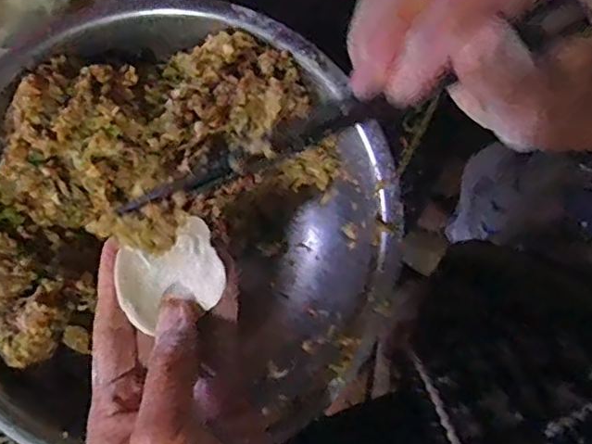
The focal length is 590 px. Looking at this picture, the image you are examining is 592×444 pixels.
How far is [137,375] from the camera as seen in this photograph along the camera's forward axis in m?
0.266

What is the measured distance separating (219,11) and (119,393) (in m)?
0.226

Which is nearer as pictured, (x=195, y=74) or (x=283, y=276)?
(x=195, y=74)

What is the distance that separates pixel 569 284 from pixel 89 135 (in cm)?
50.3

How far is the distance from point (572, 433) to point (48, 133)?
369 millimetres

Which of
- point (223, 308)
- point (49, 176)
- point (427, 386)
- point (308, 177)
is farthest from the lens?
point (427, 386)

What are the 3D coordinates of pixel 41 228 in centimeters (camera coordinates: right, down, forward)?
(-15.7, 0.4, 35.3)

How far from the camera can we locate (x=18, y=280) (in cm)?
32.6

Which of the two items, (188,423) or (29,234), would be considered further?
(29,234)

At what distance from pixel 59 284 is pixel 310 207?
174 millimetres

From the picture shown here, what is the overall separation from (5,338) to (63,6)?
23.4cm

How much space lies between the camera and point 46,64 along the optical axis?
34.6 centimetres

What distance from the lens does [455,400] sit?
42.4cm

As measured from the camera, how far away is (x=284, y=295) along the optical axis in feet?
1.321

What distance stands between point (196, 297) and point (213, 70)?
0.148 meters

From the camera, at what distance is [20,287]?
1.079 feet

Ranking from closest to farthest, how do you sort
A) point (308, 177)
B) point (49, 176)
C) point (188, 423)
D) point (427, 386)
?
point (188, 423), point (49, 176), point (308, 177), point (427, 386)

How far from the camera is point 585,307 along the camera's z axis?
618mm

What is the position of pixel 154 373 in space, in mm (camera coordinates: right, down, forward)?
(-60, 63, 247)

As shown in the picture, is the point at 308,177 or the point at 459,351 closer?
the point at 308,177

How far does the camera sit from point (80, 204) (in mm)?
353

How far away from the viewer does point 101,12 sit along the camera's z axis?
348mm

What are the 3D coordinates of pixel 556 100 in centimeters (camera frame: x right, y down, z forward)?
(10.0, -4.7, 23.8)
